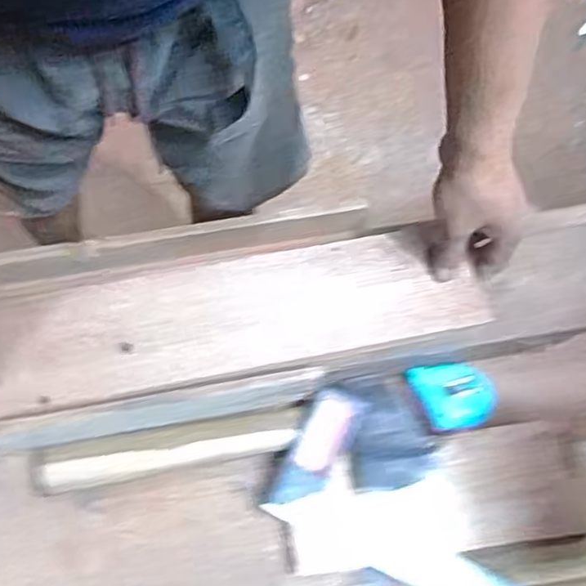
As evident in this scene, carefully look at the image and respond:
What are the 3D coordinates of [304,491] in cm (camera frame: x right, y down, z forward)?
(0.7, 17.9, 58.6)

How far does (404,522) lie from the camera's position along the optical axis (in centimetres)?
62.1

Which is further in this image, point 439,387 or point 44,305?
point 439,387

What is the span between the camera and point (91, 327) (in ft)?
1.829

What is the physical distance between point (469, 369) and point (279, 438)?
0.672ft

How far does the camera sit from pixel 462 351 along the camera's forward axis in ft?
2.166

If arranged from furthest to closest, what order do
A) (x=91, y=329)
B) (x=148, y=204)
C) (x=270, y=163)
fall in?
1. (x=148, y=204)
2. (x=270, y=163)
3. (x=91, y=329)

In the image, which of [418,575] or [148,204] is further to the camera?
[148,204]

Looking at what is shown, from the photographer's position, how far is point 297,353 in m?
0.572

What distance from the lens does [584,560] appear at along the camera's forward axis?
0.631 metres

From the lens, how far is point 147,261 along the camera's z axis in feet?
1.932

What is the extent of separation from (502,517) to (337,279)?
0.893 feet

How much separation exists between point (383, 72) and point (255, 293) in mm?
1146

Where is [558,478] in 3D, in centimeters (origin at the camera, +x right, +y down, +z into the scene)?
(24.5, 17.6, 65.2)

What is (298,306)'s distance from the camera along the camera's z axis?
58.9cm

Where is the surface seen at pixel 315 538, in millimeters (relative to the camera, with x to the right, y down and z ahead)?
(17, 224, 596)

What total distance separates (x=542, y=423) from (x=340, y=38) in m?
1.188

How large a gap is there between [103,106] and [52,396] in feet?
0.863

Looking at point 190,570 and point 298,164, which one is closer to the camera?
point 190,570

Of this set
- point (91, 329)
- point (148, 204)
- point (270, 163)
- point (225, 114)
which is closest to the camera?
point (91, 329)

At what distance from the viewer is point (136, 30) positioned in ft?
1.438

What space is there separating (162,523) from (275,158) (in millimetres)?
428

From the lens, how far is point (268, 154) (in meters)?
0.756
